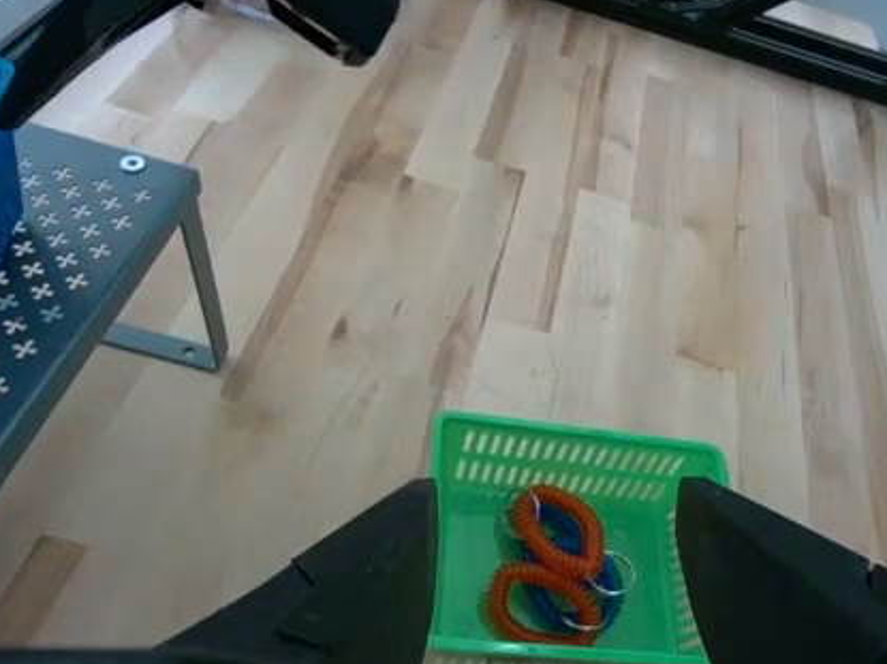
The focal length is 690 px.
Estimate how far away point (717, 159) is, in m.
0.608
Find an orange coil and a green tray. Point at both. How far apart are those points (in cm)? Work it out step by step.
Orange coil: pixel (520, 571), depth ≈ 33.9 cm
Green tray: pixel (496, 453), depth ≈ 35.9 cm
Offset across the image ≈ 5.7 cm
Depth offset = 35.9 − 33.9 = 2.0 cm
Distance = √(offset across the image² + depth offset²) = √(5.7² + 2.0²) = 6.0 cm
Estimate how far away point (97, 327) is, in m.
0.240
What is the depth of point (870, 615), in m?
0.064
